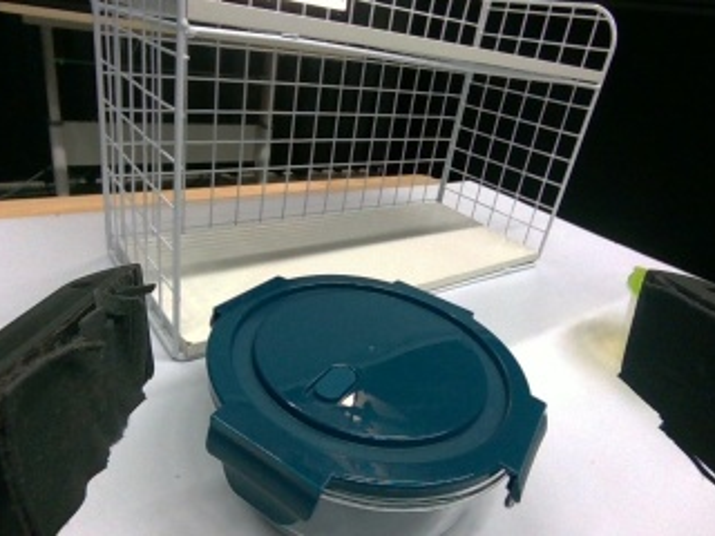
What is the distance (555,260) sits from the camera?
0.555m

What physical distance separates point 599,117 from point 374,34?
118.8 cm

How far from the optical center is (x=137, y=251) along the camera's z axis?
0.381 meters

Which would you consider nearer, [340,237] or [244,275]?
[244,275]

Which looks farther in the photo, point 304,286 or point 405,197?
point 405,197

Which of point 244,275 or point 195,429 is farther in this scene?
point 244,275

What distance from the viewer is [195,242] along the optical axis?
0.412 metres

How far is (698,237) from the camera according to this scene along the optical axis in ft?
3.692

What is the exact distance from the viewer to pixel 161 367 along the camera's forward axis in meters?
0.289

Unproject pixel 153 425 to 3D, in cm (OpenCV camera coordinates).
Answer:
(-10.7, 8.3, 25.0)

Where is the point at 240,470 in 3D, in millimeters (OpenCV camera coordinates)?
(-43, 73, 174)

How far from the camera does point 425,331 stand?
251 millimetres

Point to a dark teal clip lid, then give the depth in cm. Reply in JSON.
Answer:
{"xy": [372, 391], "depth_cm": 20.3}

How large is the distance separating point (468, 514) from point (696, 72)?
123.1cm

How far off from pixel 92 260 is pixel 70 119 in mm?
1706

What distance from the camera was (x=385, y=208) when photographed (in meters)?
0.572

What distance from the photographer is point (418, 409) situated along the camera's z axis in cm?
19.8

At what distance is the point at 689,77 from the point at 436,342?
1.201 metres
